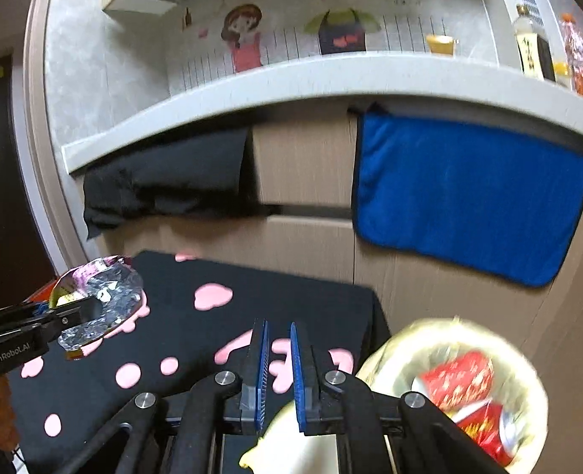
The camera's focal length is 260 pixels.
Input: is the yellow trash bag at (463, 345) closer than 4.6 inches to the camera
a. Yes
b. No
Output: b
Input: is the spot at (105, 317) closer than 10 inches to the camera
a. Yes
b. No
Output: a
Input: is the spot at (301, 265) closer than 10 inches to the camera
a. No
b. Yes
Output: a
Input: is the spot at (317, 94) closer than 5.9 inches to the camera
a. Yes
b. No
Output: b
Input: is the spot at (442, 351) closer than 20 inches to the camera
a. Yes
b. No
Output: a
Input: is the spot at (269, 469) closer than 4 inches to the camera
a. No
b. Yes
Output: a
